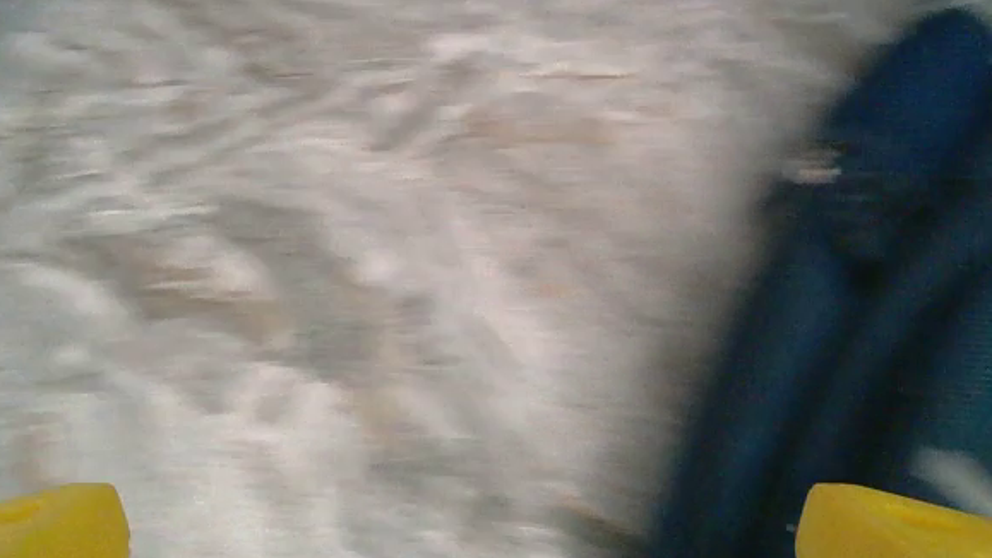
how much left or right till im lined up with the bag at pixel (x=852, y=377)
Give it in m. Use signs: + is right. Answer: 0.123
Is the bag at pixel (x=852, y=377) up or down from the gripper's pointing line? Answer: down
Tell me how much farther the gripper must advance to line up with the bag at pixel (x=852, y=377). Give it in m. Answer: 0.107
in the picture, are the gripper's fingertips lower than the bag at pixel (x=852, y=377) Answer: yes
